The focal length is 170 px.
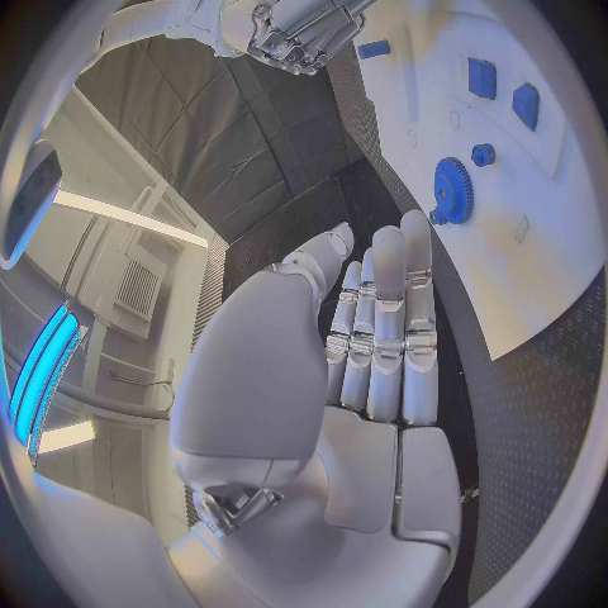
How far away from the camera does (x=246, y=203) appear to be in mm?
1204

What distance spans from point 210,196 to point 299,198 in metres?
0.677

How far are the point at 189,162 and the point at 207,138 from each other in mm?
193

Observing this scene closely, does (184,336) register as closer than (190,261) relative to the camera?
Yes

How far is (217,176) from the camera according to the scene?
0.982m

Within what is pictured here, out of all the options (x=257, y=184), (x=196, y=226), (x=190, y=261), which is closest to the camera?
(x=257, y=184)

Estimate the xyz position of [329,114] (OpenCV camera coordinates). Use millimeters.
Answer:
(134, -906, 780)

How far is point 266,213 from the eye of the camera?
4.292 feet

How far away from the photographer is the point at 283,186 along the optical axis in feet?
3.764

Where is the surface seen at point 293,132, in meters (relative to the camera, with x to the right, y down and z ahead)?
(-0.086, -0.848, 0.853)

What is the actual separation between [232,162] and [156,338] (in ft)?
5.314

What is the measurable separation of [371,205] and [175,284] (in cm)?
203.6

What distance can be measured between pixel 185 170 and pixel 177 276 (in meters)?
1.147

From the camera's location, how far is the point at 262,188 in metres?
1.128

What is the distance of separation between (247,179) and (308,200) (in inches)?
17.82

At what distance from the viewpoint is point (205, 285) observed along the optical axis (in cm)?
146.6

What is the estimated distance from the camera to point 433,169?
16.4 cm

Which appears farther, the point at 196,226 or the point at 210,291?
the point at 196,226

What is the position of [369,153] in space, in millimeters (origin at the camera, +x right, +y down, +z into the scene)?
(170, -334, 387)

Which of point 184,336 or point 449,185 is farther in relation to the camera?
point 184,336

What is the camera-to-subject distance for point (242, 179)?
1.045 meters

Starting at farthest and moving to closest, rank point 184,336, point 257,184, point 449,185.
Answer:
point 184,336
point 257,184
point 449,185

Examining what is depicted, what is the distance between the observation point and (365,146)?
390mm
